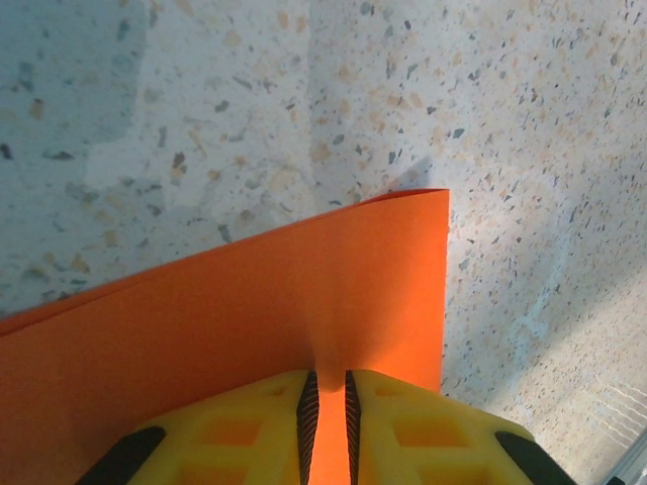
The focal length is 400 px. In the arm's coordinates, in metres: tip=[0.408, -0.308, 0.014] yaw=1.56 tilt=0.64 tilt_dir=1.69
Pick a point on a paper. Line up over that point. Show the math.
Paper: pixel (253, 303)
Going straight down, the gripper lands at: (326, 383)
Gap right in the image ~ -0.016 m
Gap up in the image ~ 0.029 m
Image right, in the arm's axes = (cos(yaw), sin(yaw)) = (cos(1.56), sin(1.56)) = (0.011, 1.000)
Image up, in the arm's axes = (-sin(yaw), cos(yaw)) = (-1.000, 0.011)
Move = gap right * image right + gap up * image up = -0.016 * (0.011, 1.000) + 0.029 * (-1.000, 0.011) = (-0.029, -0.016) m
New position = tip + move = (0.408, -0.308) + (-0.029, -0.016) = (0.379, -0.324) m
Distance to move = sqrt((-0.029)**2 + (-0.016)**2) = 0.033 m
Lined up before the move (within 0.02 m)? 0.033 >= 0.02, so no
